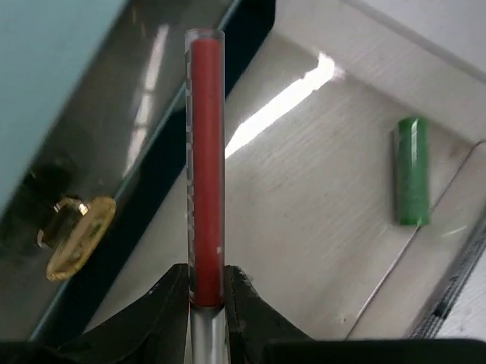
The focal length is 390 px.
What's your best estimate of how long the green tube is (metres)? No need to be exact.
0.07m
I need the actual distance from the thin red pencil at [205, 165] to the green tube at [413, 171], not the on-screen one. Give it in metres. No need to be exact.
0.17m
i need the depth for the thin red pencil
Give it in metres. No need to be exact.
0.12m
